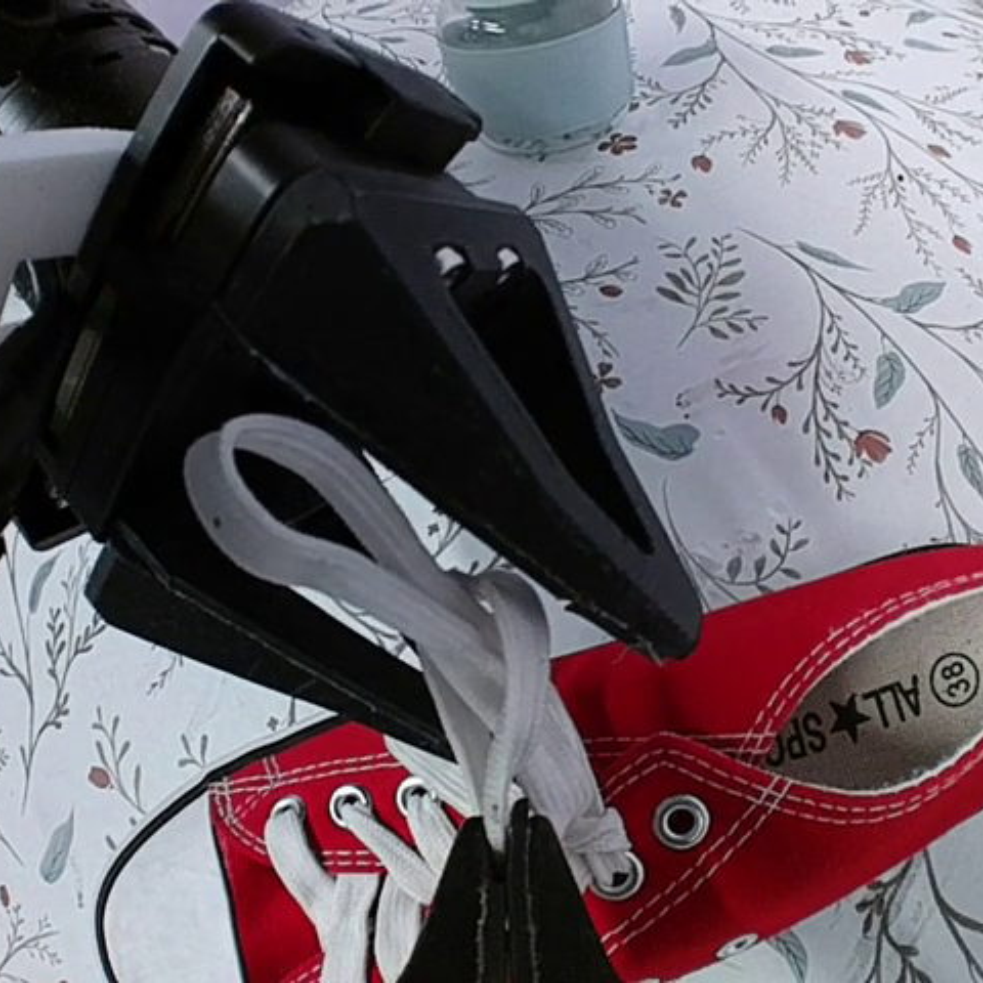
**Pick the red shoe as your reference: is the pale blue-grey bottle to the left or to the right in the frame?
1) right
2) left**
2

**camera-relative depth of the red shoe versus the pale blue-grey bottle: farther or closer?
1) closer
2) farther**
1

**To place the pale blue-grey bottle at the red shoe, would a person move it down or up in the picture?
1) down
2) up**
1

